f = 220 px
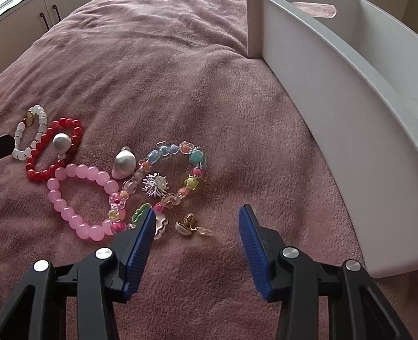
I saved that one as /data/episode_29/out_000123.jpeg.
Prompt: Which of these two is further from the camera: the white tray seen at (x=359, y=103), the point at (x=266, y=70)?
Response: The point at (x=266, y=70).

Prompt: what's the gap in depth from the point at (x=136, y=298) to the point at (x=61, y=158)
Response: 4.8cm.

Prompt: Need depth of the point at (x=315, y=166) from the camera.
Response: 17.2cm.

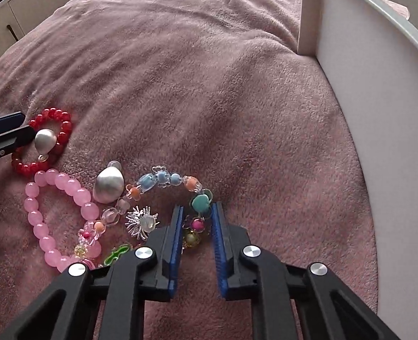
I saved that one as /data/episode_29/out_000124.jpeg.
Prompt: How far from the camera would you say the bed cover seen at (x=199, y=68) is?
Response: 16.0cm.

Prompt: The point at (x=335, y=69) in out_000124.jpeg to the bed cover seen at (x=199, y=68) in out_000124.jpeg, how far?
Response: 11.4cm.

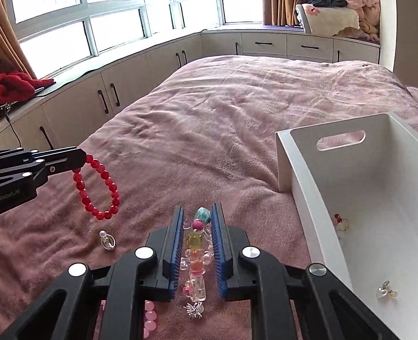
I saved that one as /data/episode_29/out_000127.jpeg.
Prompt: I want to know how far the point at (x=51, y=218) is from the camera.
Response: 29.1cm.

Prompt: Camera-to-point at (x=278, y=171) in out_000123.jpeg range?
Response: 16.7cm.

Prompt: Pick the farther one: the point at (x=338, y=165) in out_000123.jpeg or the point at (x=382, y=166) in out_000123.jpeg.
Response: The point at (x=338, y=165) in out_000123.jpeg.

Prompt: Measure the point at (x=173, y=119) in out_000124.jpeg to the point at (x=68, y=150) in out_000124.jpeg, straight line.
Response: 8.6cm.

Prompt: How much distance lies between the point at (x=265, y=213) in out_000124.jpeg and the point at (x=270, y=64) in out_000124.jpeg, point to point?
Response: 12.4cm.

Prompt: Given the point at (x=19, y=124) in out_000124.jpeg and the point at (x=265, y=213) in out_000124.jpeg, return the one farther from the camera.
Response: The point at (x=19, y=124) in out_000124.jpeg.

